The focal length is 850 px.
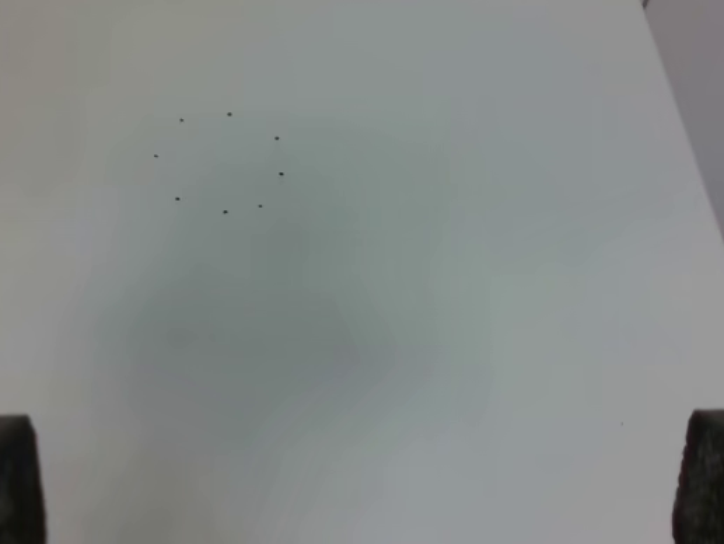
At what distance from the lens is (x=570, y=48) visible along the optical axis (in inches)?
22.28

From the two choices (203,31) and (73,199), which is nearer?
(73,199)

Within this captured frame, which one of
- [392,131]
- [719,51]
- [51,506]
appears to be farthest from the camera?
[719,51]

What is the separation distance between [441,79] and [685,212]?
0.531 ft

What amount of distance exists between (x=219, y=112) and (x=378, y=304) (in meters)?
0.153

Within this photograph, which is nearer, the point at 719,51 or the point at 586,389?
the point at 586,389

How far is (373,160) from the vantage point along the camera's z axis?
18.57 inches

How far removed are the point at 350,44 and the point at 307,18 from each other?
3.5 centimetres

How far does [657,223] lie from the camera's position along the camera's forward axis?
1.555 ft

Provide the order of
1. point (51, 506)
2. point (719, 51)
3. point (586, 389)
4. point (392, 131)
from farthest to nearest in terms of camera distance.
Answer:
point (719, 51)
point (392, 131)
point (586, 389)
point (51, 506)

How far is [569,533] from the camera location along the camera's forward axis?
1.155 ft

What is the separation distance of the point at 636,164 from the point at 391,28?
0.176 m

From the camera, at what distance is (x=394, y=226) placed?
0.443m

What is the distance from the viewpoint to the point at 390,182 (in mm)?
463

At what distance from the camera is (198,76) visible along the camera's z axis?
493 mm

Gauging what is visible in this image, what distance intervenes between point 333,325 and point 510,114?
7.72 inches

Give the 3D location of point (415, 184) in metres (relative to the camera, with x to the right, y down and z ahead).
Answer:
(0.029, -0.048, 0.465)

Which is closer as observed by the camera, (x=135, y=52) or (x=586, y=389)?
(x=586, y=389)

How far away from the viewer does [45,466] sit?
33.4 cm

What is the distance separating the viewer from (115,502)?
0.331 meters

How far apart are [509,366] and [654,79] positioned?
0.857ft

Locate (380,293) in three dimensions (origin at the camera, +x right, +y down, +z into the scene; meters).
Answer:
(0.009, 0.011, 0.414)

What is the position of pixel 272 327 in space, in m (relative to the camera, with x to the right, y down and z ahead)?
(-0.041, 0.026, 0.392)
